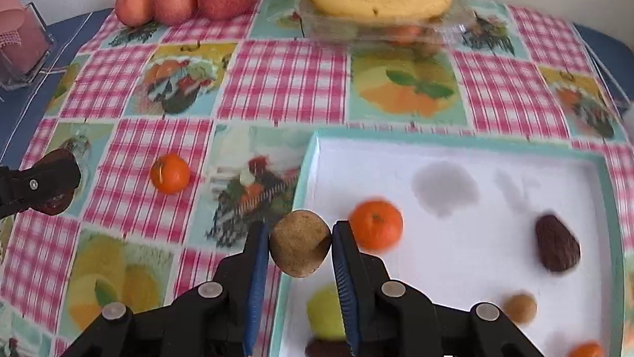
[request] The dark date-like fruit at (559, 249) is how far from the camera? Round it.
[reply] 17 centimeters
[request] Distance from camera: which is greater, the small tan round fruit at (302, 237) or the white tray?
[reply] The white tray
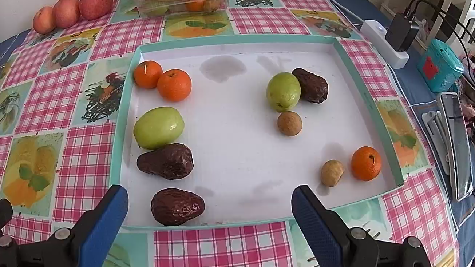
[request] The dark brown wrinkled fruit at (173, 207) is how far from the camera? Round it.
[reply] 17 centimeters
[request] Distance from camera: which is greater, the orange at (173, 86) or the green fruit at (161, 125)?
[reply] The orange
